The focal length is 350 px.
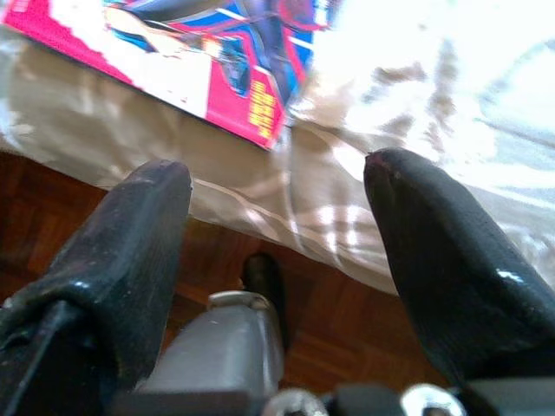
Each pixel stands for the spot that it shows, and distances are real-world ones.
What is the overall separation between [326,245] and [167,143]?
0.144 m

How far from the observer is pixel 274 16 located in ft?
0.750

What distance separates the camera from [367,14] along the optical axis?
0.235m

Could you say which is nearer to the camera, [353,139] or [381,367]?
[353,139]

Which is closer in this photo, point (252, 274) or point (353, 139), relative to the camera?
point (353, 139)

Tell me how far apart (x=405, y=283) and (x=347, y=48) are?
0.653 ft

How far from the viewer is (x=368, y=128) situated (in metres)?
0.240

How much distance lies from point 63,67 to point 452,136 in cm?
27.9

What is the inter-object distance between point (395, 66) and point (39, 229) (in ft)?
2.572

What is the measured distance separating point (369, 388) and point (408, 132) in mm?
218

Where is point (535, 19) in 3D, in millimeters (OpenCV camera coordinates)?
(175, -122, 231)

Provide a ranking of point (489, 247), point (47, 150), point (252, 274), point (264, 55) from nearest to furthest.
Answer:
point (489, 247)
point (264, 55)
point (47, 150)
point (252, 274)

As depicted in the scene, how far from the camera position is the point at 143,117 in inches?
9.97

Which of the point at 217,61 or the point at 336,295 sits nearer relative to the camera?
the point at 217,61

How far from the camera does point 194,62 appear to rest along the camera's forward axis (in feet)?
0.772

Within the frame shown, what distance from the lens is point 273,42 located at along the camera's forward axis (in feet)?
0.755

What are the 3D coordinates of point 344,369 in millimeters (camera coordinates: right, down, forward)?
(139, 323, 672)

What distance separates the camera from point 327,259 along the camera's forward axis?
28.0 centimetres

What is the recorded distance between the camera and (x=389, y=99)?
0.237 metres

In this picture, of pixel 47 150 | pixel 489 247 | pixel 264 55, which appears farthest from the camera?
pixel 47 150

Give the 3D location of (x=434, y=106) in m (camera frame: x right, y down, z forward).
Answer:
(0.110, -0.066, 0.236)

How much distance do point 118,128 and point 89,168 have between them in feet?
0.190

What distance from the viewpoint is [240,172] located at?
25.7cm
